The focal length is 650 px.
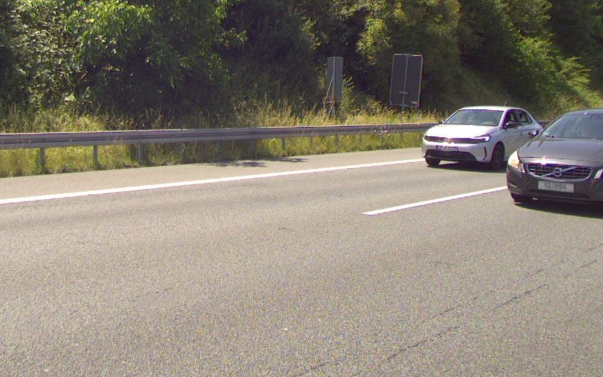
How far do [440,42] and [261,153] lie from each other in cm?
1538

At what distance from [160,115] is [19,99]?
4.73 meters

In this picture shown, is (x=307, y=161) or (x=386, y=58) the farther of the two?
(x=386, y=58)

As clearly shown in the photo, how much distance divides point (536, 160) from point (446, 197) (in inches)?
55.7

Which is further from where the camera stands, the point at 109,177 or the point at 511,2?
the point at 511,2

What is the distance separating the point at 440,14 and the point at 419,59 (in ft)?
19.1

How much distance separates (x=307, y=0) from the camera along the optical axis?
98.3ft

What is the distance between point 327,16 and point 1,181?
71.3 feet

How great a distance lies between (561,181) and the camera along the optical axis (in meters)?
10.0

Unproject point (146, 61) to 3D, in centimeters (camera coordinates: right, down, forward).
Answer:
(-451, -353, 1853)

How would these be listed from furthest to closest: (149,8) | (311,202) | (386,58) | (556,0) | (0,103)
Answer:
(556,0) → (386,58) → (149,8) → (0,103) → (311,202)

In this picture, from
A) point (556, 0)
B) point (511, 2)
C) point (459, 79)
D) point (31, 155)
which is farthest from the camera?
point (556, 0)

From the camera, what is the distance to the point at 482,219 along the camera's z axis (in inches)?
355

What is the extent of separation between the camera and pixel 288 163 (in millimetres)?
16048

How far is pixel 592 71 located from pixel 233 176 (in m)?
50.5

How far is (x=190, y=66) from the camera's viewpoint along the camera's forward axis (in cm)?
1820

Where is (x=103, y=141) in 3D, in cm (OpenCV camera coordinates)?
(-446, -97, 1429)

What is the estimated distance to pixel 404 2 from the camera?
30602 millimetres

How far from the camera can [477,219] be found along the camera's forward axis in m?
9.03

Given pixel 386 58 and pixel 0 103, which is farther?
pixel 386 58

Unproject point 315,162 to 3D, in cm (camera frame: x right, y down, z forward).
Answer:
(32, -63, 1655)

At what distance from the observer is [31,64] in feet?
55.3

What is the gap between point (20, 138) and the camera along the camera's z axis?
1266cm
